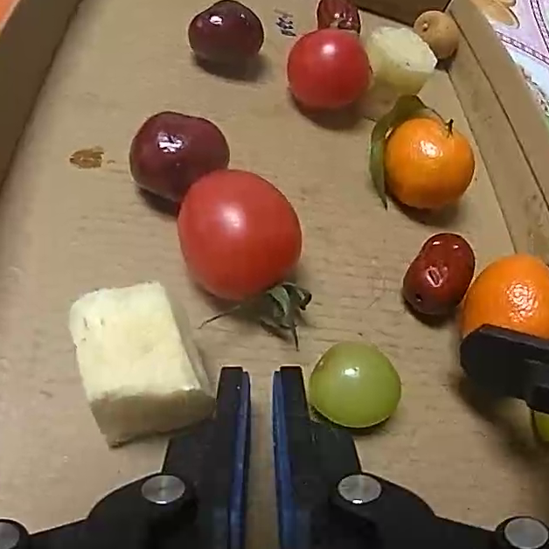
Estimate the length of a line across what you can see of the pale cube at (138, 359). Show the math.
True size ≈ 2.4 cm
Endpoints: (81, 381), (191, 340)
Size in pixels = √((191 − 81)² + (381 − 340)²) = 117 px
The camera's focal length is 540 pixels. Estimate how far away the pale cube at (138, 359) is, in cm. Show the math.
Depth = focal length × true size / size in pixels = 540 × 2.4 / 117 = 11.1 cm
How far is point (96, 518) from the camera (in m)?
0.07
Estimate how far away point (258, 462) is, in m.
0.13
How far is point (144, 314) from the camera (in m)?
0.11
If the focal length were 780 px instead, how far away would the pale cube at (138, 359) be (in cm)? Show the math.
Depth = focal length × true size / size in pixels = 780 × 2.4 / 117 = 16.0 cm
